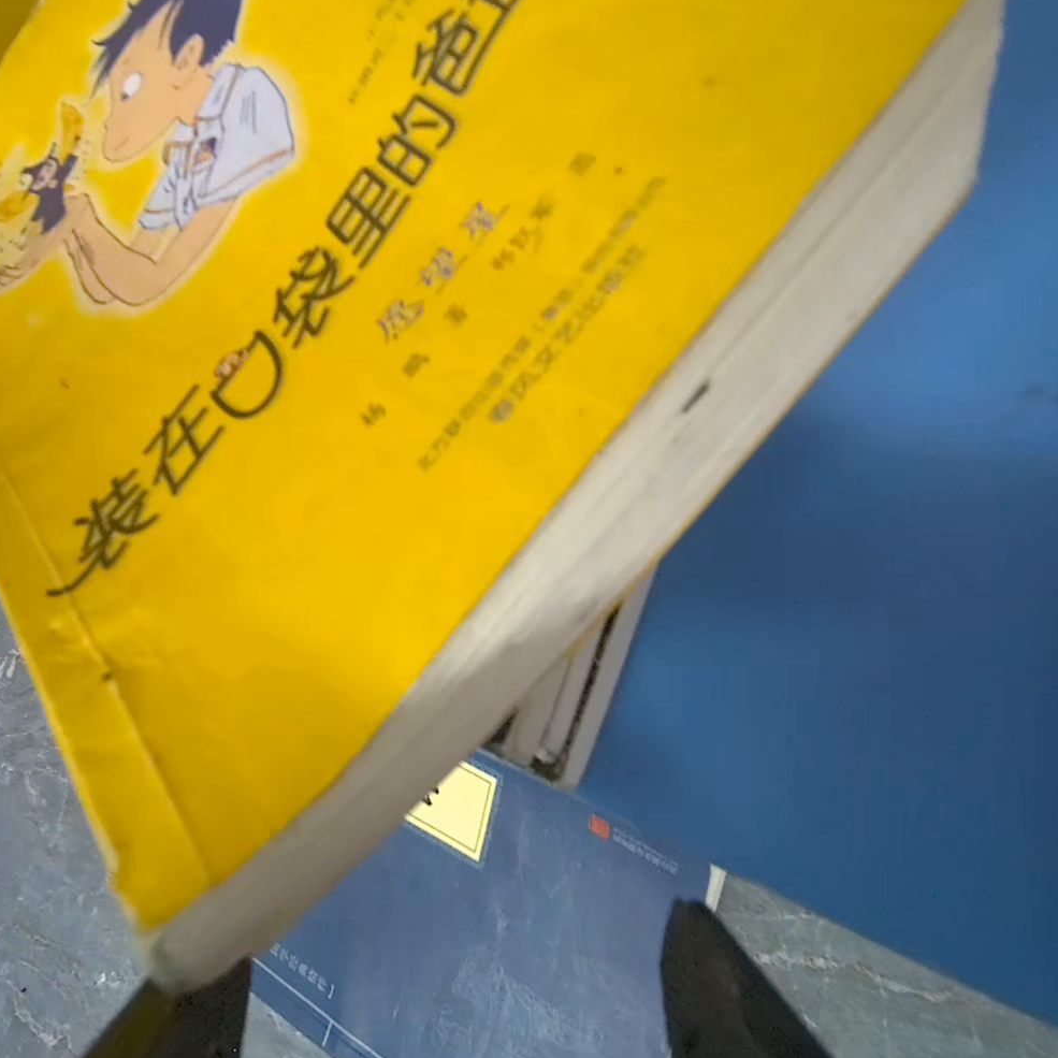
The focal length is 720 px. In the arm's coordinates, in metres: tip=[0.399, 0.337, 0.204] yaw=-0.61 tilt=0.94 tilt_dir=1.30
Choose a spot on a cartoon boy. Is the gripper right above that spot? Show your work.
Cartoon boy: pixel (208, 143)
Where the gripper would land: (562, 922)
Gap right in the picture ~ -0.039 m
Gap up in the picture ~ 0.125 m
Picture right, in the arm's axes = (cos(yaw), sin(yaw)) = (cos(-0.61), sin(-0.61)) = (0.820, -0.573)
Picture up, in the arm's axes = (-sin(yaw), cos(yaw)) = (0.573, 0.820)
Move = gap right * picture right + gap up * picture up = -0.039 * (0.820, -0.573) + 0.125 * (0.573, 0.820) = (0.040, 0.125) m
New position = tip + move = (0.399, 0.337) + (0.040, 0.125) = (0.439, 0.462) m
Length of the move = sqrt(0.040**2 + 0.125**2) = 0.131 m
Lined up (within 0.02 m)? 0.131 >= 0.02, so no
